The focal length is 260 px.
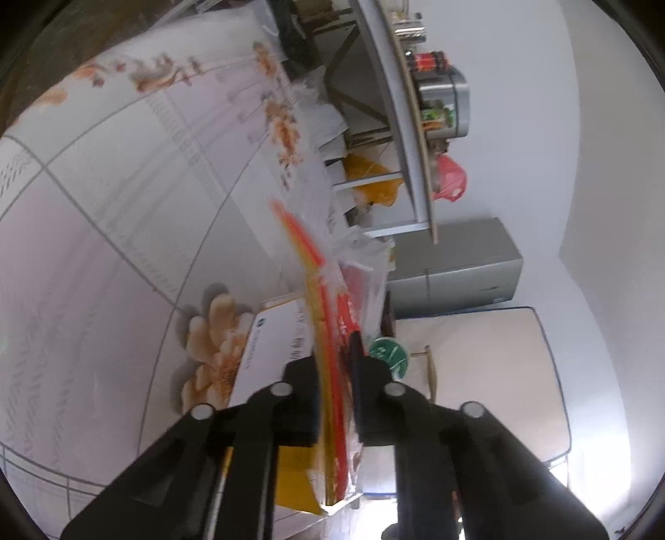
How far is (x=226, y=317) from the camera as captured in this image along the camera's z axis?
0.161 meters

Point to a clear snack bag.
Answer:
[328, 299]

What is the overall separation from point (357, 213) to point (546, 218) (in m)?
2.066

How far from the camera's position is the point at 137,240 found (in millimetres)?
99

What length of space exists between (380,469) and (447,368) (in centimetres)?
91.6

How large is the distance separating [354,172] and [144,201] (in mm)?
1674

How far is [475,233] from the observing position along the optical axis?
207.0 cm

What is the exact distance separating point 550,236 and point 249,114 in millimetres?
3109

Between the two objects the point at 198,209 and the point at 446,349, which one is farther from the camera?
the point at 446,349

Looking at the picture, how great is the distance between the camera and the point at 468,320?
2017 millimetres

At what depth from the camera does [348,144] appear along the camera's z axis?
137.7 cm

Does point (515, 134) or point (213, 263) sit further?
point (515, 134)

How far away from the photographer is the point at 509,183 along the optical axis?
5.929 ft

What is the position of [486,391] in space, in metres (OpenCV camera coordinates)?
(1.179, 0.859, 1.551)

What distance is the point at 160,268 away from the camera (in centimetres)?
11.3

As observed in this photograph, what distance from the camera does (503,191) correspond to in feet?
6.161

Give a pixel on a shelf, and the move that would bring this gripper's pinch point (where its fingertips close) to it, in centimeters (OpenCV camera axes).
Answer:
(412, 125), offset (23.0, -47.5, 48.5)

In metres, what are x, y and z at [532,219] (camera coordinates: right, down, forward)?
(2.052, -0.606, 1.973)

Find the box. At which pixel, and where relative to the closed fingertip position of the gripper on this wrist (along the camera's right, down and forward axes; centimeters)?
[270,349], offset (-3.8, 1.0, 2.2)

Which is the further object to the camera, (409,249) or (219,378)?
(409,249)
